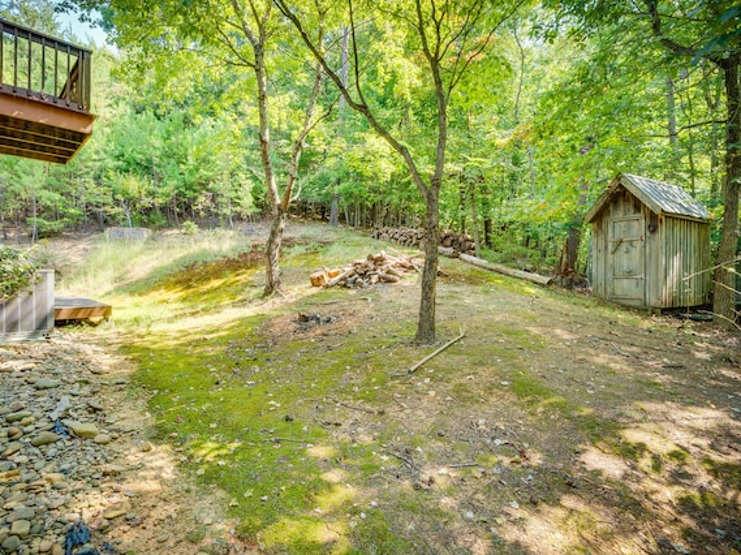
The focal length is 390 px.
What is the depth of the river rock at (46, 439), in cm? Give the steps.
Edge pixels: (30, 442), (58, 434)
Physical size ≈ 25.5 cm
Size in pixels = √((58 - 30)² + (442 - 434)²) = 29 px
Distance from the camera = focal length · physical size / size in pixels = 390 · 25.5 / 29 = 342.9 cm
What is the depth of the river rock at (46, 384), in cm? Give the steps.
Edge pixels: (33, 385), (59, 382)
Physical size ≈ 31.3 cm
Size in pixels = √((59 - 33)² + (385 - 382)²) = 26 px
Distance from the camera = focal length · physical size / size in pixels = 390 · 31.3 / 26 = 469.5 cm
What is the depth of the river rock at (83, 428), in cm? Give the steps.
Edge pixels: (64, 426), (99, 431)
Physical size ≈ 31.9 cm
Size in pixels = √((99 - 64)² + (431 - 426)²) = 35 px
Distance from the camera = focal length · physical size / size in pixels = 390 · 31.9 / 35 = 355.5 cm
